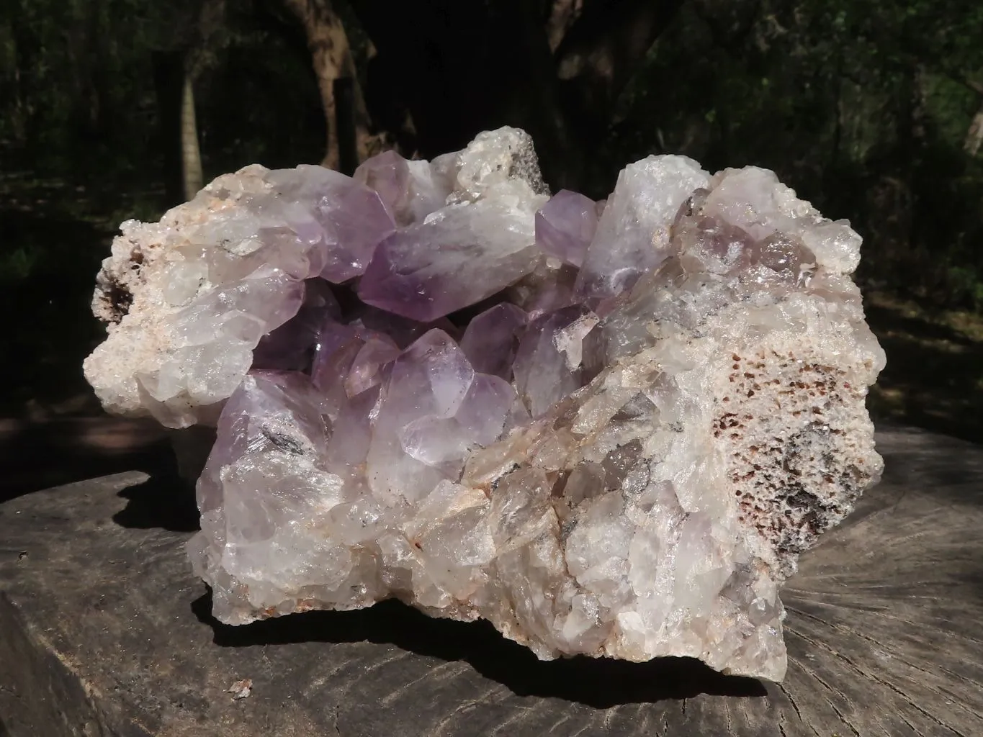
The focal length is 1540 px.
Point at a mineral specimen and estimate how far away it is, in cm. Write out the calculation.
Position in the image: (503, 393)
Edge pixels: (102, 346), (869, 440)
Size in the image = sqrt((869 - 102)**2 + (440 - 346)**2) = 773 px
Actual size ~ 19.5 cm
Distance = focal length * actual size / size in the image = 1540 * 19.5 / 773 = 38.8 cm
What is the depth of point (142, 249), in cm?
40.9
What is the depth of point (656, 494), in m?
0.364
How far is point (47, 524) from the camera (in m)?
0.458
